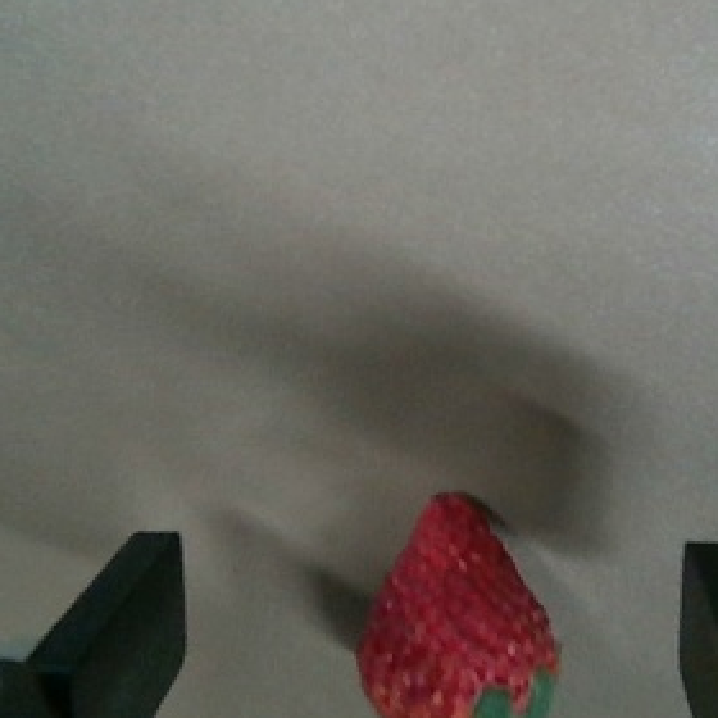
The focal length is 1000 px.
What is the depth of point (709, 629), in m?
0.134
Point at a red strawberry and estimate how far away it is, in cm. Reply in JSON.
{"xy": [455, 657], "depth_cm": 14.7}
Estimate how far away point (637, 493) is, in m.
0.169
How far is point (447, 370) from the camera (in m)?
0.162
